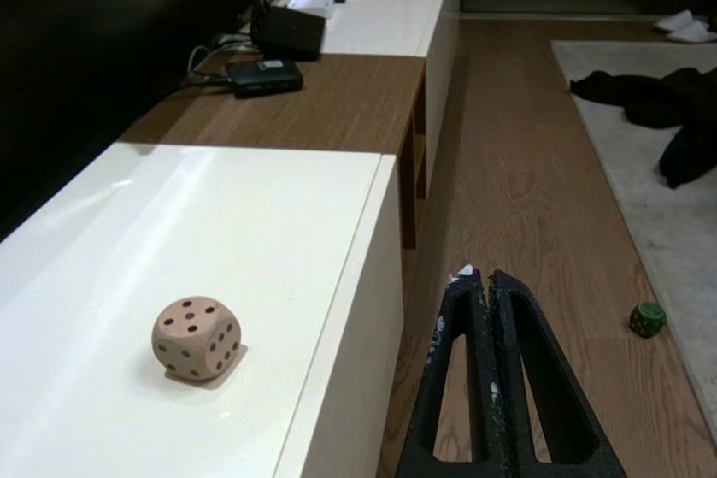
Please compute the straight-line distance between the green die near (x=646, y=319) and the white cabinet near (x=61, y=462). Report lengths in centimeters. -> Estimated: 90.5 centimeters.
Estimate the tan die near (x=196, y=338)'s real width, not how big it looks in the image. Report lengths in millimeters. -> Just about 62 millimeters.
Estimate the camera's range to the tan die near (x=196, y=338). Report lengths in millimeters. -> About 383 millimeters from the camera.
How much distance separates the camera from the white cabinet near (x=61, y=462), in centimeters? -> About 36.7 centimeters from the camera.
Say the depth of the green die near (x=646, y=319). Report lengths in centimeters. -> Estimated at 100.3 centimeters.
